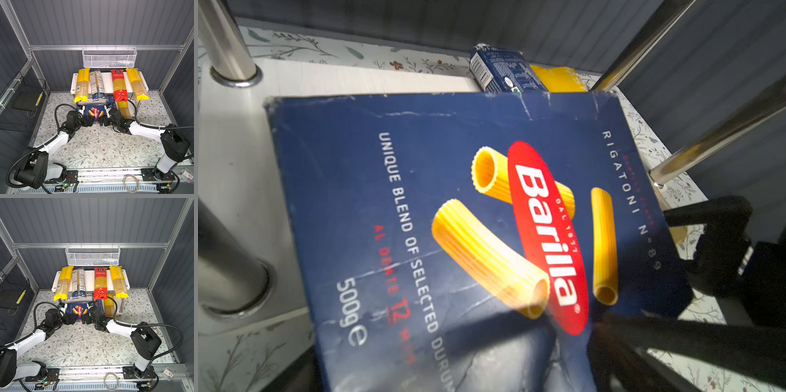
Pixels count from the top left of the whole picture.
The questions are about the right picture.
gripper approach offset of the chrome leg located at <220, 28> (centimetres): 12.8
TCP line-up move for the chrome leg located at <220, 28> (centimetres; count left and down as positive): +16.2, -10.8
